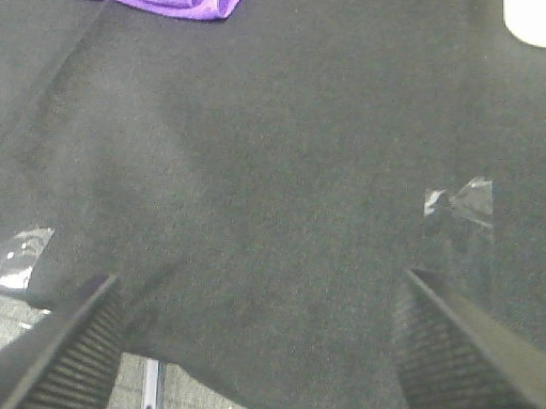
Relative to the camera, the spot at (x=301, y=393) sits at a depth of 31.1 centimeters.
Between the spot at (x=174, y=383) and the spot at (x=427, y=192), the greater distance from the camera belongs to the spot at (x=174, y=383).
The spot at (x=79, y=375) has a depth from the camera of 9.5 centimeters.
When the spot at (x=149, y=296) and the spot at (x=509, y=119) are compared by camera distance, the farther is the spot at (x=509, y=119).
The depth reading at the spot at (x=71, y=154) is 39.8 centimeters.
